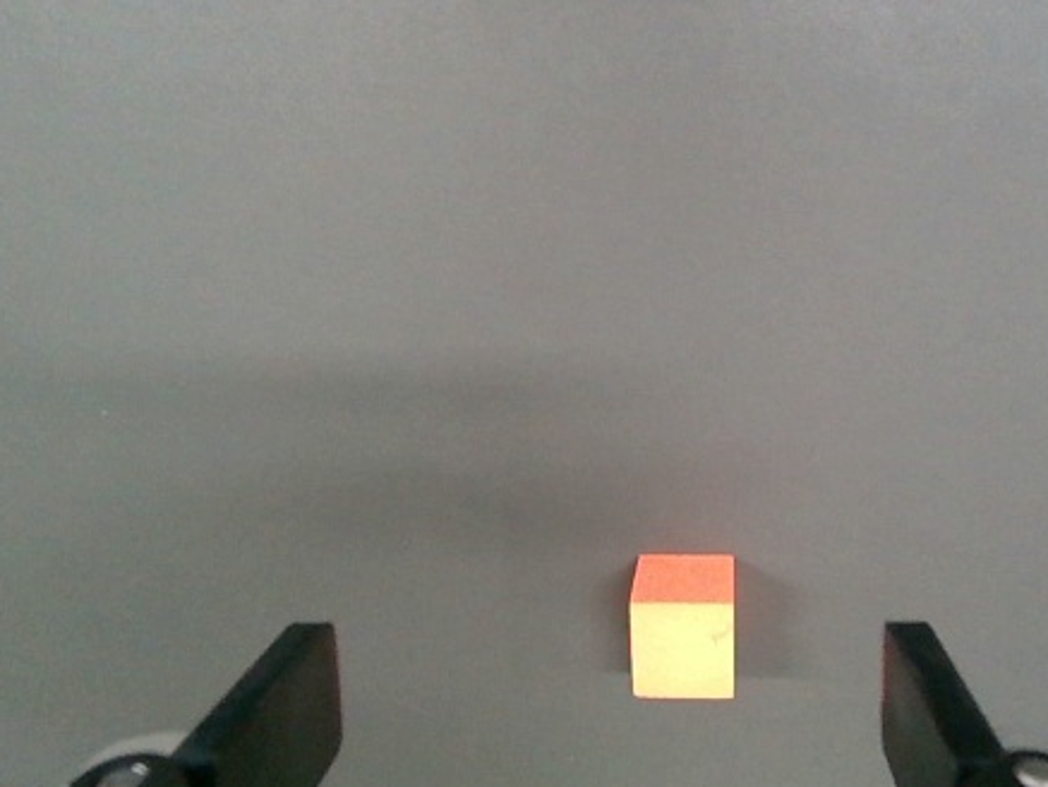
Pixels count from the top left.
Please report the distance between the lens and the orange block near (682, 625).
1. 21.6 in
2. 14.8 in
1.
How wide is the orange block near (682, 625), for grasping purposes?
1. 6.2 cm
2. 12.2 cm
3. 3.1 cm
1.
